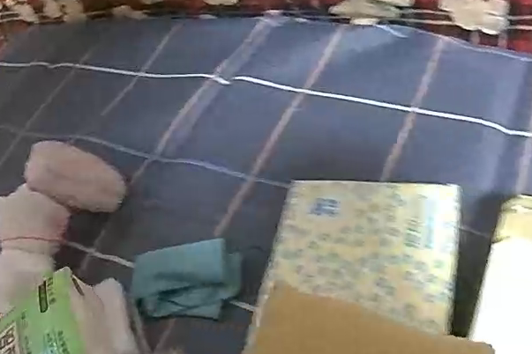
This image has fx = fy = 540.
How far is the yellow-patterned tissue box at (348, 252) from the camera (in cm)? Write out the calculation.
Real span ≈ 9.1 cm
Endpoints: (272, 247), (457, 261)
Span in the image = √((457 - 272)² + (261 - 247)²) = 186 px
Depth = focal length × real span / span in the image = 540 × 9.1 / 186 = 26.4 cm
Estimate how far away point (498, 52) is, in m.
0.42
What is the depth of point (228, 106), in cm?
41.5
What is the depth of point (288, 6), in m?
0.46
